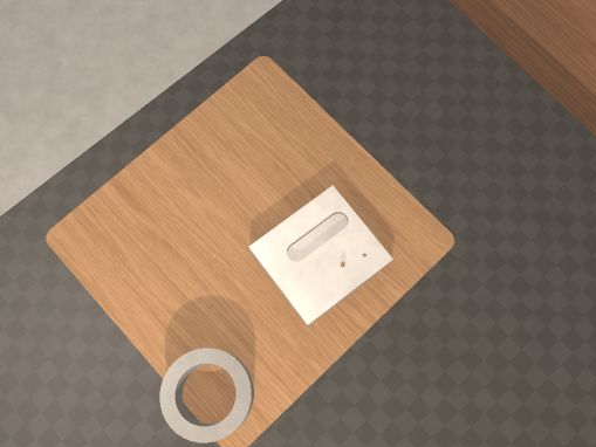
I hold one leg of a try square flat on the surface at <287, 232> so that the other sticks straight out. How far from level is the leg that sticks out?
around 90 degrees

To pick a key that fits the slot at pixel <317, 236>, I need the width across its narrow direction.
around 2.6 centimeters

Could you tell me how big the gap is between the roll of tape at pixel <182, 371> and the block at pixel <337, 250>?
around 9.8 centimeters

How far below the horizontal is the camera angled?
around 75 degrees

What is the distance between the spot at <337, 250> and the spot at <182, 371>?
around 25.6 centimeters

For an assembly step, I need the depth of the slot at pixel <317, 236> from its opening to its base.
around 1.1 centimeters

